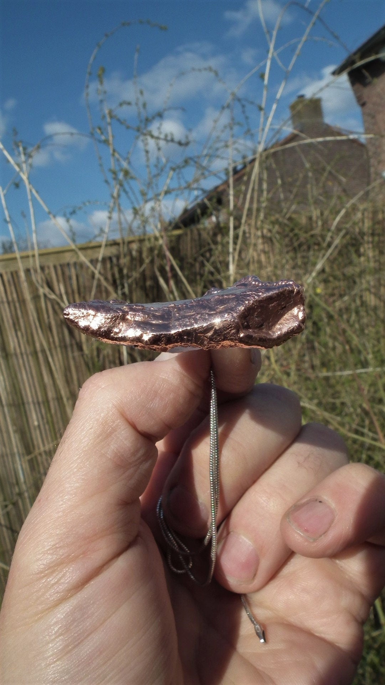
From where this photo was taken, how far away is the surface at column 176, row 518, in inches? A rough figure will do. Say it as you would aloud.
Eight inches.

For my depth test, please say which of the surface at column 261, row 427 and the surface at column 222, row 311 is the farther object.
The surface at column 261, row 427.

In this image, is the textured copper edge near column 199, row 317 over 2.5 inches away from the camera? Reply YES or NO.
YES.

